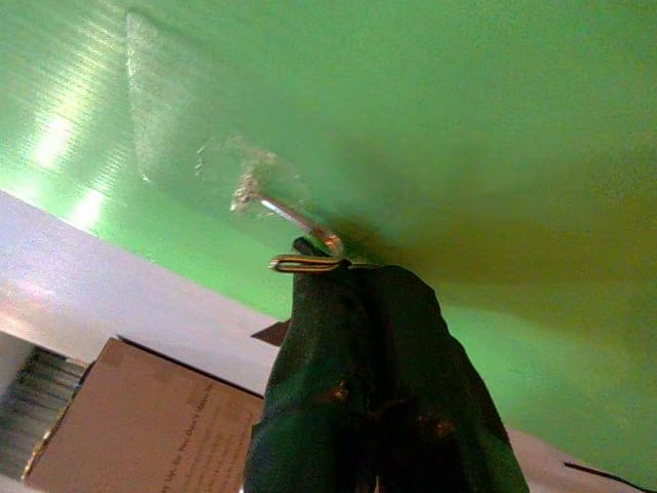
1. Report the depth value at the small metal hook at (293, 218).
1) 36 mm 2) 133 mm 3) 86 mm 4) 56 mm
3)
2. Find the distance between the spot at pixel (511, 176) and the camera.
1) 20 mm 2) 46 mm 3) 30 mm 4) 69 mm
4)
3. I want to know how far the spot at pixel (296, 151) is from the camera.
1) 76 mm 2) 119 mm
1)
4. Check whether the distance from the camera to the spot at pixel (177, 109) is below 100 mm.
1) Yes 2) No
1)
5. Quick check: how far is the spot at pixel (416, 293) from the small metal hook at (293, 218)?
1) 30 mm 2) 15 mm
1)
